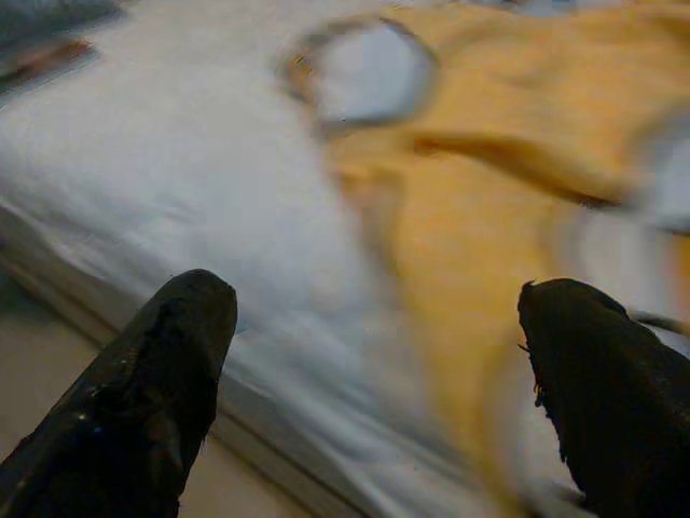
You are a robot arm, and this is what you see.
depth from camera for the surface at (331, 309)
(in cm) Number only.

28.8

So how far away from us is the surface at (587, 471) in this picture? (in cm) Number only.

7.4

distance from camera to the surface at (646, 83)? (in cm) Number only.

30.4

